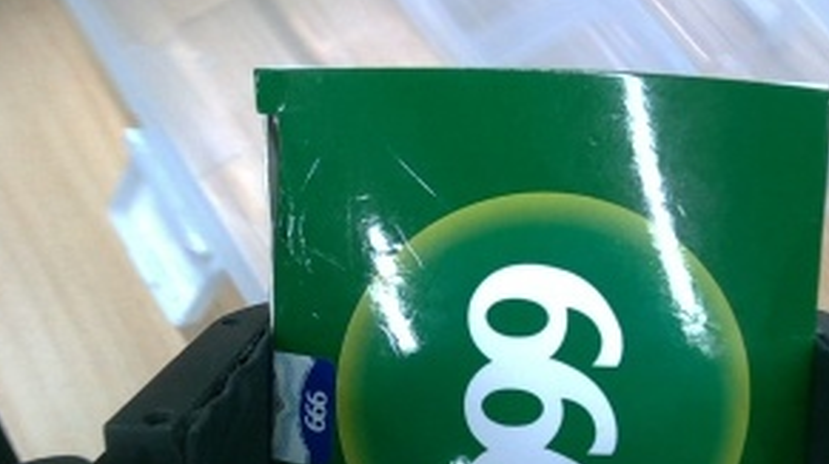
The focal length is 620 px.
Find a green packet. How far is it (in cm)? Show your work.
Location: (548, 226)
Edges: (280, 352), (810, 352)
Span in pixels = 810 - 280 = 530 px
Actual span ≈ 7.1 cm
Distance = focal length · actual span / span in pixels = 620 · 7.1 / 530 = 8.3 cm
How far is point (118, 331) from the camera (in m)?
0.32
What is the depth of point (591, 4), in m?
0.38
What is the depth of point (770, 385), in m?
0.08
